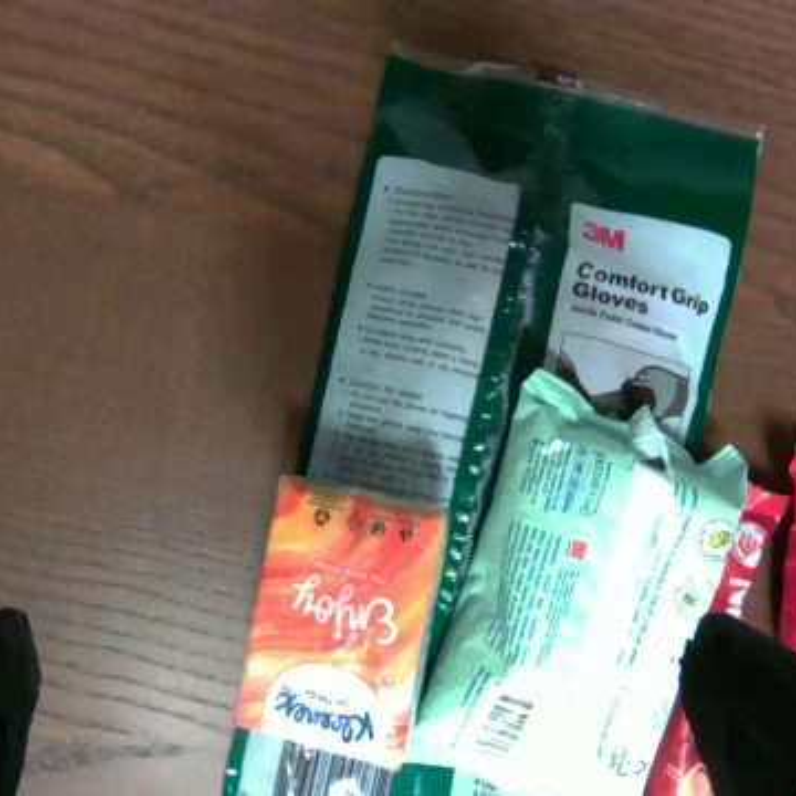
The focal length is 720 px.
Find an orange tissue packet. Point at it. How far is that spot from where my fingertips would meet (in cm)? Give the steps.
Where the fingertips would meet: at (348, 653), depth ≈ 9.5 cm
Orange tissue packet: at (337, 648), depth ≈ 20.3 cm
Forward = object depth − fingertip depth = 20.3 − 9.5 = 10.8 cm
Right of the fingertips ≈ -0.4 cm
Down from the fingertips ≈ 3.7 cm
Total distance = √(forward² + right² + down²) = √(10.8² + (-0.4)² + 3.7²) = 11.4 cm
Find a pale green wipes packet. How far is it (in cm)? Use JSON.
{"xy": [611, 518], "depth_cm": 21.5}
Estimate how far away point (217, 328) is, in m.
0.25
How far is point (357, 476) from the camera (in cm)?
24.0
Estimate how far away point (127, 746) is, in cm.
24.1
